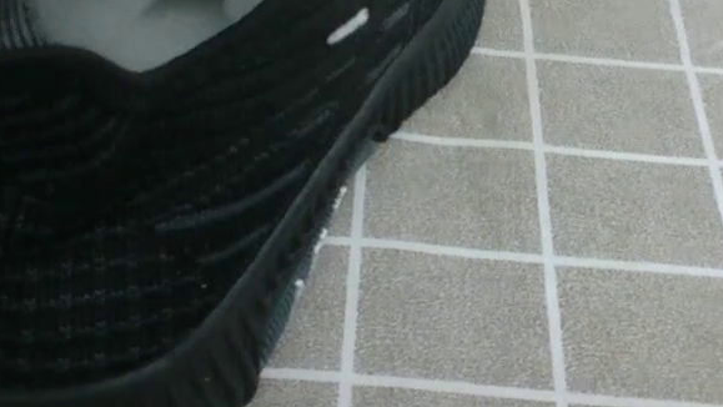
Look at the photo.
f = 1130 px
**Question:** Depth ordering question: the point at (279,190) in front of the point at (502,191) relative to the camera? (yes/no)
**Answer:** yes

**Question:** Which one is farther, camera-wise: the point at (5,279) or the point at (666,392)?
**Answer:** the point at (666,392)

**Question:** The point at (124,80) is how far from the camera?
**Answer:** ~7.2 inches

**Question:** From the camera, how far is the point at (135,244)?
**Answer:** ~8.0 inches

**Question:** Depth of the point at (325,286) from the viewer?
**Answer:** ~10.6 inches

